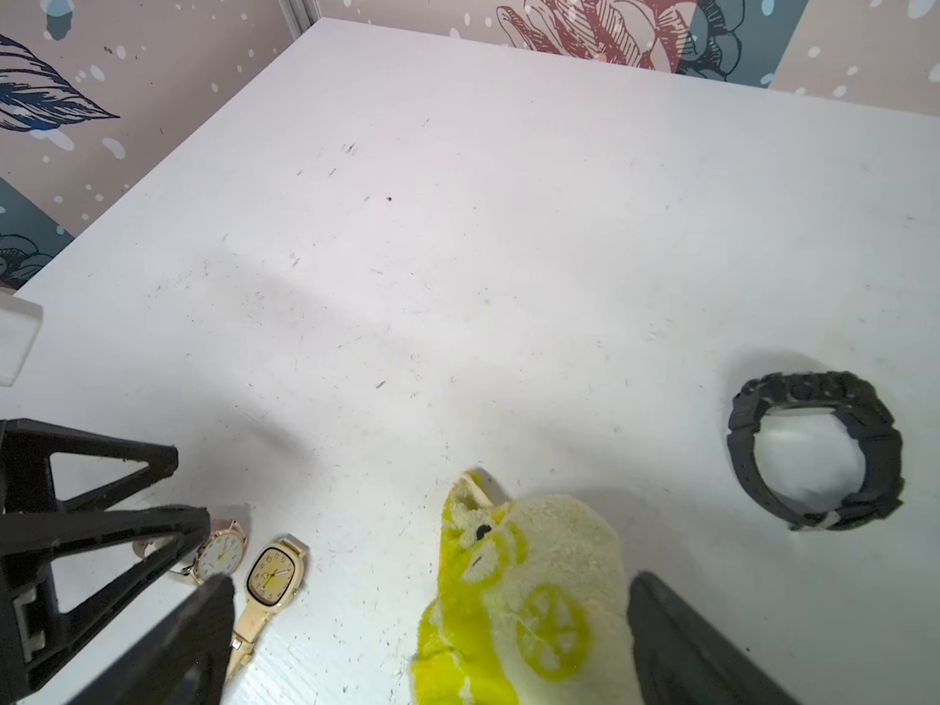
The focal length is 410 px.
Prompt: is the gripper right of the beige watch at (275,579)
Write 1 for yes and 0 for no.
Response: 1

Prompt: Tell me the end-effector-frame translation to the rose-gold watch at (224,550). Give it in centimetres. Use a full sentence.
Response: In the tool frame, the offset from the fingertips to the rose-gold watch at (224,550) is 13.5 cm to the left, 13.2 cm down and 12.2 cm forward.

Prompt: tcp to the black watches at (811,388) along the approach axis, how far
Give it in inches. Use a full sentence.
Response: Along where the gripper points, the separation between its tips and the black watches at (811,388) is 5.0 in.

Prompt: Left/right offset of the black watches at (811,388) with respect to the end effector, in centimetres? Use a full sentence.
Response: Lining my fingers up with the black watches at (811,388) takes a sideways move of 19.9 cm to the right.

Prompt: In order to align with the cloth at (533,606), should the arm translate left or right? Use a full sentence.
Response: From the hand's current position, the cloth at (533,606) is to the right.

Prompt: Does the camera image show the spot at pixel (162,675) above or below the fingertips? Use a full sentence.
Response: In the camera image, the spot at pixel (162,675) is below the fingertips.

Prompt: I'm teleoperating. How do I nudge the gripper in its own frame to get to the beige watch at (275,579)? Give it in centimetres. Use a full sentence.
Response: Using the gripper's own axes, the move from the fingertips to the beige watch at (275,579) is 9.9 cm to the left, 14.1 cm down and 10.9 cm forward.

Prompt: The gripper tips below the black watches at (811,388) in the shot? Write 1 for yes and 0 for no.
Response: 1.

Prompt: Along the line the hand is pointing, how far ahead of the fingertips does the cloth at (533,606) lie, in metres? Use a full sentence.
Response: Measured along the approach axis, the fingertips are short of the cloth at (533,606) by 0.050 m.

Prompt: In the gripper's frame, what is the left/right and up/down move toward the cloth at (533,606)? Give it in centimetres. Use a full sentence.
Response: Aligning the claw with the cloth at (533,606) in gripper coordinates takes 4.2 cm to the right and 7.7 cm down.

